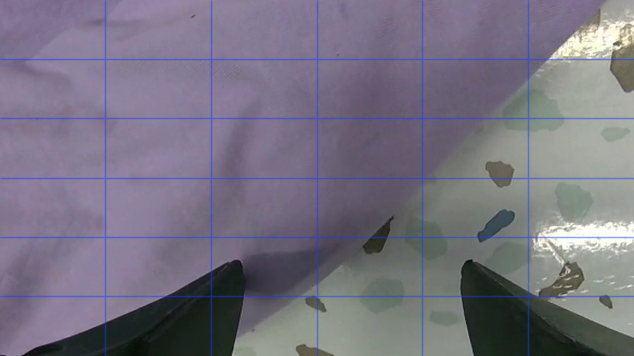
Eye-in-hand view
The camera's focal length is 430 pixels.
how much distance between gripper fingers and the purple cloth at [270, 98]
6.5 cm.
